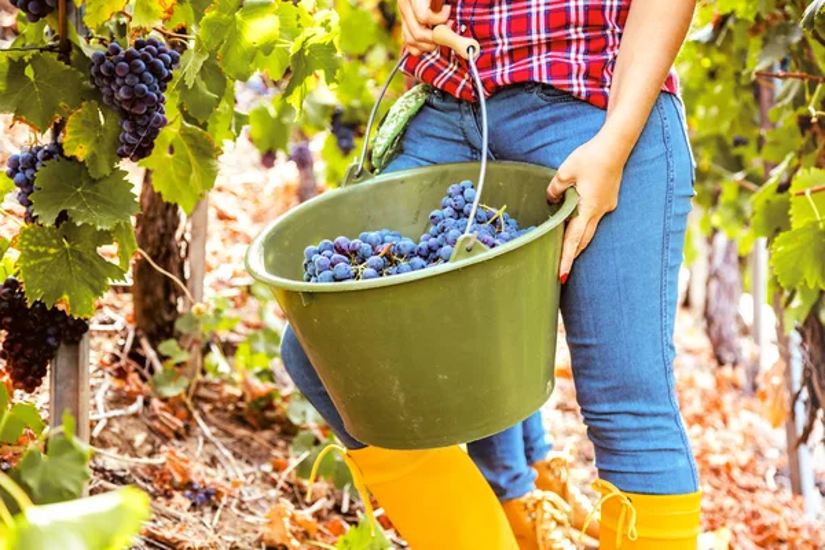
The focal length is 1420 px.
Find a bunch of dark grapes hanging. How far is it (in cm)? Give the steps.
Position in the image: (135, 91)
Opposite edges: (135, 40), (138, 160)
Apparent span = sqrt((138 - 135)**2 + (160 - 40)**2) = 120 px
Real span ~ 14.9 cm
Distance = focal length * real span / apparent span = 1420 * 14.9 / 120 = 176.3 cm
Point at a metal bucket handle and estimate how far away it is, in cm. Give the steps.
Position in the image: (469, 55)
Opposite edges: (436, 28), (450, 259)
Apparent span = sqrt((450 - 436)**2 + (259 - 28)**2) = 231 px
Real span ~ 28.1 cm
Distance = focal length * real span / apparent span = 1420 * 28.1 / 231 = 172.7 cm
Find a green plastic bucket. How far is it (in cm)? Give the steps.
Position in the image: (428, 314)
Opposite edges: (249, 270), (554, 333)
Apparent span = sqrt((554 - 249)**2 + (333 - 270)**2) = 311 px
Real span ~ 36.3 cm
Distance = focal length * real span / apparent span = 1420 * 36.3 / 311 = 165.7 cm
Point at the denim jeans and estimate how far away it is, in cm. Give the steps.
Position in the image: (591, 290)
Opposite edges: (542, 84), (624, 488)
Apparent span = sqrt((624 - 542)**2 + (488 - 84)**2) = 412 px
Real span ~ 51.3 cm
Distance = focal length * real span / apparent span = 1420 * 51.3 / 412 = 176.8 cm
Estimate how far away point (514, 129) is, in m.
1.818
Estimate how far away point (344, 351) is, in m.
1.629
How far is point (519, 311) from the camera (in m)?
1.639
